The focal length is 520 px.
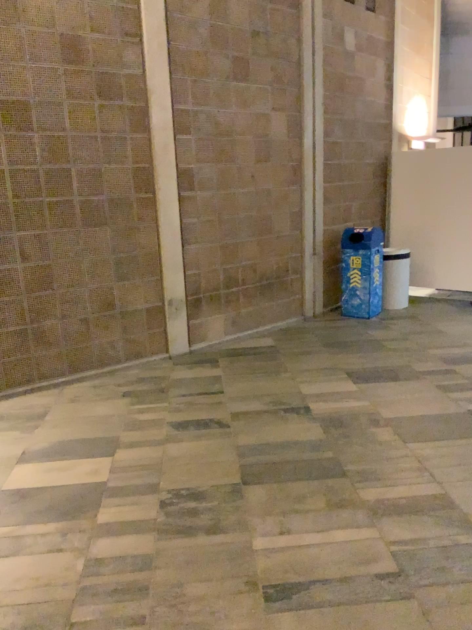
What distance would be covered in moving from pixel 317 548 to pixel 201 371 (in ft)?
8.03

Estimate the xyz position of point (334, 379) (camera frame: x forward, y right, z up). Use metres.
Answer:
(4.33, 0.83, -0.59)

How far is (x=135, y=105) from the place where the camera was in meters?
4.50

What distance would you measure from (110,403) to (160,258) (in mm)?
1449

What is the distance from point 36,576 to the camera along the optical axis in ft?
7.45

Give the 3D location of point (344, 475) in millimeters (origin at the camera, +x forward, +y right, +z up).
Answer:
(2928, 613, -936)

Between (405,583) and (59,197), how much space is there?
364cm

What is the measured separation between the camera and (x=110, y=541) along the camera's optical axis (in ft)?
8.09

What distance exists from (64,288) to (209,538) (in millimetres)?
2690

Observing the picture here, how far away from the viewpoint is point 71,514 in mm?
2682

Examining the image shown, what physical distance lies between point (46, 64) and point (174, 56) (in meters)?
1.17

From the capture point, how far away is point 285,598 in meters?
2.08

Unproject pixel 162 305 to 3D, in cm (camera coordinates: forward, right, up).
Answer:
(493, -69, 3)

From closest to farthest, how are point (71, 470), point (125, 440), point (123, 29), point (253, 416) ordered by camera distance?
point (71, 470) → point (125, 440) → point (253, 416) → point (123, 29)

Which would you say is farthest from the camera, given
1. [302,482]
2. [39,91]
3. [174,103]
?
[174,103]

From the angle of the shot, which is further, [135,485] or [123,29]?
[123,29]

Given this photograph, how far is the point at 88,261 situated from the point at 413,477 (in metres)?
3.09

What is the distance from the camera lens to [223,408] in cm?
388

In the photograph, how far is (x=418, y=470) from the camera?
9.59 ft

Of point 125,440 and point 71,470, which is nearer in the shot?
point 71,470

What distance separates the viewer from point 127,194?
461cm

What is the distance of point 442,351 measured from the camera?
475cm

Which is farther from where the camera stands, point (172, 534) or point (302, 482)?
point (302, 482)
